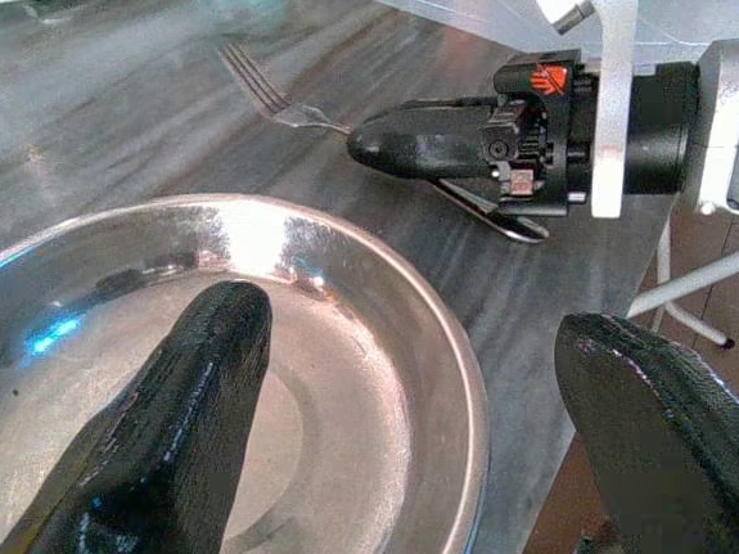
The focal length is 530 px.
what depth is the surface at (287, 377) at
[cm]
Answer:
16.8 cm.
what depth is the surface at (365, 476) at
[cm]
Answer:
14.8 cm.
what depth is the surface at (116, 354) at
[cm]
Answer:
16.4 cm.
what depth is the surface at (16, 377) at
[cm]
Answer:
14.9 cm.
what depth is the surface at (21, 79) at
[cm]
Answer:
28.8 cm.
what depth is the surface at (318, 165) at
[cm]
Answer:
25.1 cm.
